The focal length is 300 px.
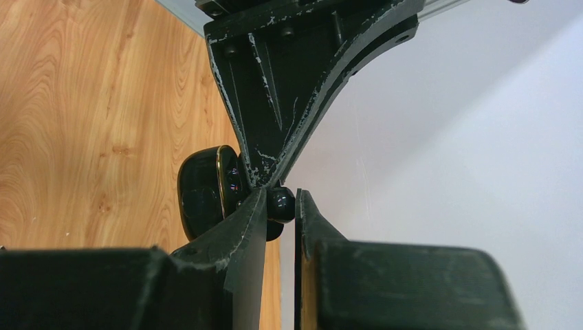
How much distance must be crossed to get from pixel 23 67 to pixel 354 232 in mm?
621

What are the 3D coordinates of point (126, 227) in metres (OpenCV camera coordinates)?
(-0.240, 0.095, 0.433)

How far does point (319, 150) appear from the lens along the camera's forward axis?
762 mm

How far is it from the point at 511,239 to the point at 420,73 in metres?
0.387

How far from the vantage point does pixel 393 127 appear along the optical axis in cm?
67.1

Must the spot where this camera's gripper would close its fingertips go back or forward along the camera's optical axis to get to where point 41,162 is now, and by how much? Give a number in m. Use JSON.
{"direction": "forward", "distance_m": 0.214}

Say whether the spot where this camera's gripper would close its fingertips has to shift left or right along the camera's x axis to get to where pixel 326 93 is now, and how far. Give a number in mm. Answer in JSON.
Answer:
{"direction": "right", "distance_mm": 24}

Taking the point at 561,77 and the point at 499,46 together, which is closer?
the point at 561,77

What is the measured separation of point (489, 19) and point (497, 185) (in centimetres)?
35.9

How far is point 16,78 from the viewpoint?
36.2 cm

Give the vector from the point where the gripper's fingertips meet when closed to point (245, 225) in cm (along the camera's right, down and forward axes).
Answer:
(-0.8, 0.2, -5.2)

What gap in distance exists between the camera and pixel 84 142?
0.410 m

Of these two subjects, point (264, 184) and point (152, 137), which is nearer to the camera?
point (264, 184)

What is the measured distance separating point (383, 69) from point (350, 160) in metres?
0.245

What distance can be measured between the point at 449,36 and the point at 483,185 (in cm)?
34.6

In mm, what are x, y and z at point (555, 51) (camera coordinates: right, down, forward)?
(495, -207, 542)

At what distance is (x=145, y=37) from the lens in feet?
1.759

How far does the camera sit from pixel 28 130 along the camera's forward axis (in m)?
0.360

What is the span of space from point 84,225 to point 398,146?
59.2 centimetres

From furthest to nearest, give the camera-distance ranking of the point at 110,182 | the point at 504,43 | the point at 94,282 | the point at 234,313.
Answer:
the point at 504,43
the point at 110,182
the point at 234,313
the point at 94,282

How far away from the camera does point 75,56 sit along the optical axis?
16.75 inches

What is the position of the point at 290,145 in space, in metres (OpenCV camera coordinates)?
(0.001, -0.009, 0.150)

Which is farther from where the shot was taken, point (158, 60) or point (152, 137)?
point (158, 60)

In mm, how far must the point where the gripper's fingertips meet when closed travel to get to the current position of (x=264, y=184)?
12

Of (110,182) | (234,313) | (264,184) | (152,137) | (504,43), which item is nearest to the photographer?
(234,313)

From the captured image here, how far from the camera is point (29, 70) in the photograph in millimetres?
375

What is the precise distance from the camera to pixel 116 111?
460mm
